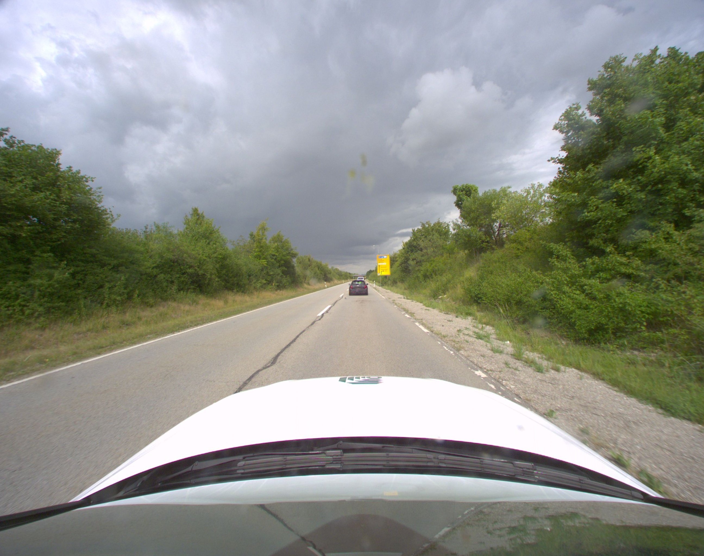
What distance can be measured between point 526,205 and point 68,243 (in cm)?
2058

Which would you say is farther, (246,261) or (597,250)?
(246,261)

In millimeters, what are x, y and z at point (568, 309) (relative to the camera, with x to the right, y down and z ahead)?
(5598, 854, 6955)

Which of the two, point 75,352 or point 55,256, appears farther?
point 55,256

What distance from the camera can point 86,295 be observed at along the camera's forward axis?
956cm

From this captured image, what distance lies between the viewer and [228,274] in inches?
807

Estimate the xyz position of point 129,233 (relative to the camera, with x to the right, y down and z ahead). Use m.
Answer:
(-13.76, -2.55, 15.93)

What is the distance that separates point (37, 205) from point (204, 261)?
348 inches

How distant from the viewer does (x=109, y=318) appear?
9.79 m

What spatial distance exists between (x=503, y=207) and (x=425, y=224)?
66.5 feet

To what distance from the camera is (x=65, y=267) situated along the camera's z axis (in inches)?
375

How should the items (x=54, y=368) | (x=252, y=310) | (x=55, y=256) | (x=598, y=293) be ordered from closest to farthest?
(x=54, y=368) < (x=598, y=293) < (x=55, y=256) < (x=252, y=310)

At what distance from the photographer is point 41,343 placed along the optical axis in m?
7.22

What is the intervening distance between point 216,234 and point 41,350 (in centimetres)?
1427

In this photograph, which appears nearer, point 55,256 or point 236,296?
point 55,256

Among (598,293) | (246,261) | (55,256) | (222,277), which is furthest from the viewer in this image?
(246,261)

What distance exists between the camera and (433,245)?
2749cm

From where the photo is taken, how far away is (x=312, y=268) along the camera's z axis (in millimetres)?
61608

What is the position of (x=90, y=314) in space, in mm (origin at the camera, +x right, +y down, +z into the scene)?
(-9329, 1302, 9215)

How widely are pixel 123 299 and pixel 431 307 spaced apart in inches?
561

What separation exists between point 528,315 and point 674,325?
11.1ft

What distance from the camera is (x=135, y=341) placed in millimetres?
6687

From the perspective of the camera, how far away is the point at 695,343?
15.4 feet
